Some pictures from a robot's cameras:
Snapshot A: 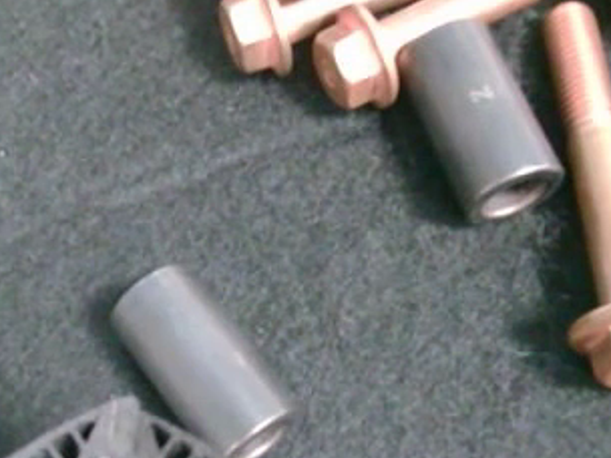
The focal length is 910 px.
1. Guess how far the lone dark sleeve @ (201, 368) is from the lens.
15.3 cm
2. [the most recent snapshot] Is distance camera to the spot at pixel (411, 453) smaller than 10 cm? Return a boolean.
False
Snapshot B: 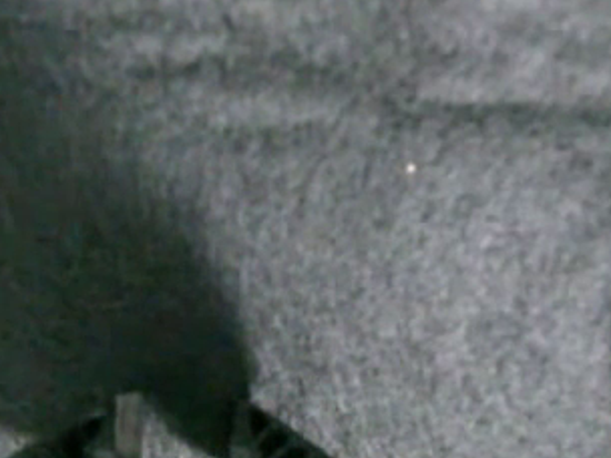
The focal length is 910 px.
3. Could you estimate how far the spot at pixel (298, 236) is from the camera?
11.5 cm
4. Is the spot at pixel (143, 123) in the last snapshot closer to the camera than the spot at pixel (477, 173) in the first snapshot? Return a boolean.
True
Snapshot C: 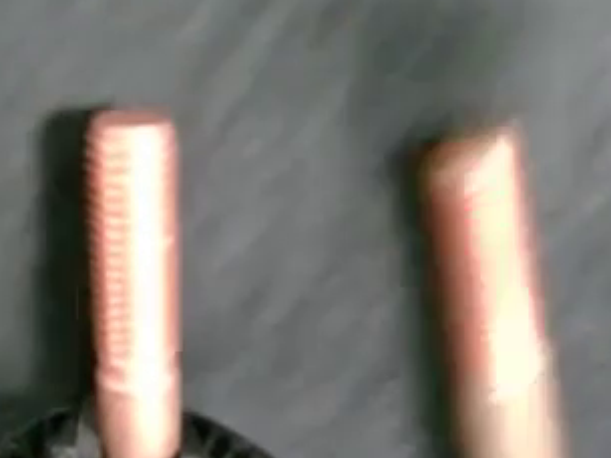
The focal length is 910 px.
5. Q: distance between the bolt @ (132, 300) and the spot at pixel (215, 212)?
1.6 cm
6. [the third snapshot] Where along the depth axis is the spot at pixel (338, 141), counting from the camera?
11.5 cm
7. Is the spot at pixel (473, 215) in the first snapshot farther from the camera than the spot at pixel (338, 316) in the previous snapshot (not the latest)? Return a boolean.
True
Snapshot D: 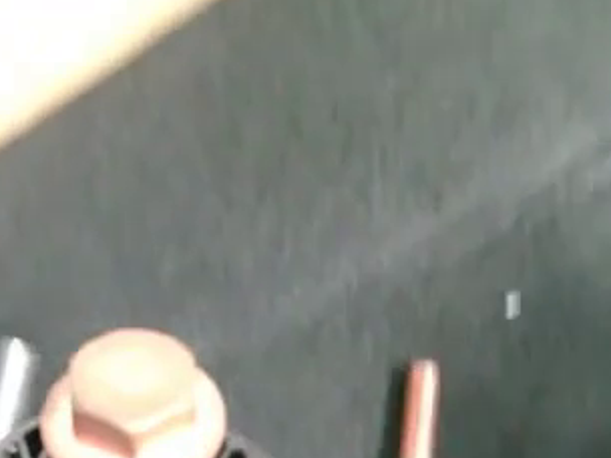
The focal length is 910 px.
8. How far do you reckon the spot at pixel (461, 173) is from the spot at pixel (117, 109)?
10.2 cm
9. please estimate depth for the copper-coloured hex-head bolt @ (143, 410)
10.1 cm
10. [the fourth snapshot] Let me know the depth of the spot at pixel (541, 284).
26.5 cm
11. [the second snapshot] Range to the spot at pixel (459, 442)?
12.9 cm
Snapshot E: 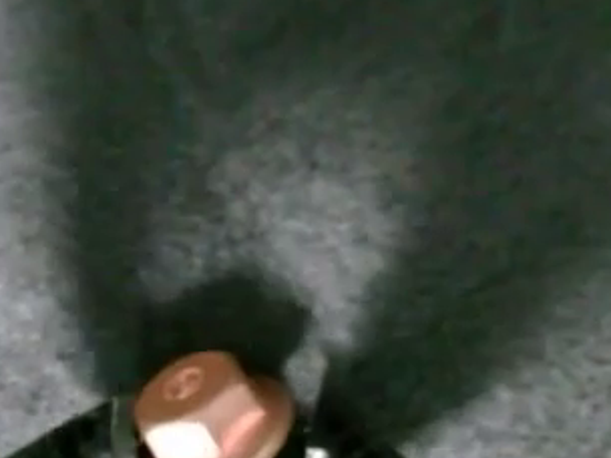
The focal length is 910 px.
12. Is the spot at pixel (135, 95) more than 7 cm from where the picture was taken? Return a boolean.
True
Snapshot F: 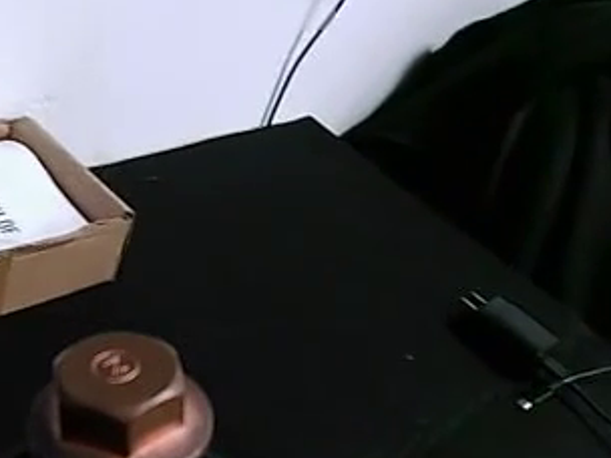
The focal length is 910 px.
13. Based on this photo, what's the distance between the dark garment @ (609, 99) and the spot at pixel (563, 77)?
3.7 cm
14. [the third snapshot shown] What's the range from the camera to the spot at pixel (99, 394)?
11.2 cm
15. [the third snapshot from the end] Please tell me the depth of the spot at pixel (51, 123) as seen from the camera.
27.0 cm
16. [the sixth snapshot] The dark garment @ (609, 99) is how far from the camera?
72.7 cm
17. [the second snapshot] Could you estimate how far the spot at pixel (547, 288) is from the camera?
12.1 cm
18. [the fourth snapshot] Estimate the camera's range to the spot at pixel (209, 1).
27.9 cm
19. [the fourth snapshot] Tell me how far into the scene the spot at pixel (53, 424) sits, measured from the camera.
10.7 cm
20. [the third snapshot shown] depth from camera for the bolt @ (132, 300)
10.9 cm
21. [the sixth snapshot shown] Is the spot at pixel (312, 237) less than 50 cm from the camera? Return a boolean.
False
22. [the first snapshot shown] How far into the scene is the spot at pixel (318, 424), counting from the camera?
16.2 cm
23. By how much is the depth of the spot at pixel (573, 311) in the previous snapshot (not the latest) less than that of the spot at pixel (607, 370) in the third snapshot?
2.6 cm
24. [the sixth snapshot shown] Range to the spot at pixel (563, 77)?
73.0 cm
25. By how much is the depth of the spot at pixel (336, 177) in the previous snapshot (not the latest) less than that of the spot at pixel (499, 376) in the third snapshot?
2.1 cm
